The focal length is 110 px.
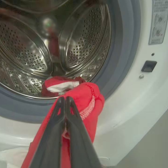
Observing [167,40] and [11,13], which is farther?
[11,13]

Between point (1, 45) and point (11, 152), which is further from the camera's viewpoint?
point (1, 45)

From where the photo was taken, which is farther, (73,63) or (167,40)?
(73,63)

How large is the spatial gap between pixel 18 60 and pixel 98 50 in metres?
0.39

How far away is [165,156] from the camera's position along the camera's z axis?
597 mm

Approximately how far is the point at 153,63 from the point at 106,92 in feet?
0.33

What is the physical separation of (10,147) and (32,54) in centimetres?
41.0

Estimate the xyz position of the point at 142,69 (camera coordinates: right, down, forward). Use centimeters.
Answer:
(10.9, -2.7, 23.3)

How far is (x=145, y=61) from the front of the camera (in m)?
0.23

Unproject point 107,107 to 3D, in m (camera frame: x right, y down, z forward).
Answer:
(0.054, 0.058, 0.281)

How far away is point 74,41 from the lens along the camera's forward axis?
1.713 ft

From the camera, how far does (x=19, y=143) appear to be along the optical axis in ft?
0.92

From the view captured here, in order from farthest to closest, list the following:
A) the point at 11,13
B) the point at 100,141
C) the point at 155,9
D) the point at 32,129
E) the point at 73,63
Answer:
the point at 73,63 → the point at 11,13 → the point at 100,141 → the point at 32,129 → the point at 155,9

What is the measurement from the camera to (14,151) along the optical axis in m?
0.29

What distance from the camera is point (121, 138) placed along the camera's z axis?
0.35 m

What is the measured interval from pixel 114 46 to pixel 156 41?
66 mm

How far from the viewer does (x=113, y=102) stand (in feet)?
0.90

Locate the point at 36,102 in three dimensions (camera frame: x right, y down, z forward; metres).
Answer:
(-0.133, 0.053, 0.299)

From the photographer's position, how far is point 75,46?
0.54m

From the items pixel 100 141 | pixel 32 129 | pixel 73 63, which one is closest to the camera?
pixel 32 129

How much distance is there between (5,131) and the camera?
263 mm

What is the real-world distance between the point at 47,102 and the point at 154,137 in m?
0.68

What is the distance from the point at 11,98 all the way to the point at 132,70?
0.943ft
